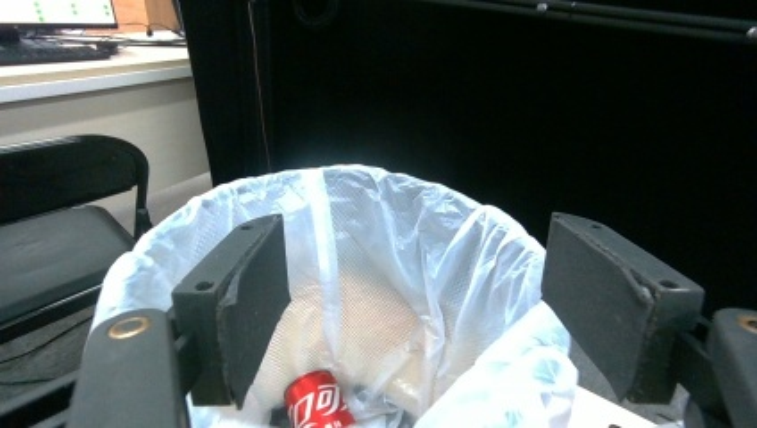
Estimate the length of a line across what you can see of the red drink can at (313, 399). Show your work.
Actual size ≈ 5.5 cm
Opposite edges: (286, 399), (343, 399)
Size in the image = 343 - 286 = 57 px
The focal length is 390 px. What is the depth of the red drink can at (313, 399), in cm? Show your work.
Distance = focal length · actual size / size in the image = 390 · 5.5 / 57 = 37.6 cm
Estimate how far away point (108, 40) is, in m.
1.47
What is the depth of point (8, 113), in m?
1.08
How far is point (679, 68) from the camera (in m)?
0.83
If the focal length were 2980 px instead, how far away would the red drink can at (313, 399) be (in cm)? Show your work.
Distance = focal length · actual size / size in the image = 2980 · 5.5 / 57 = 287.5 cm
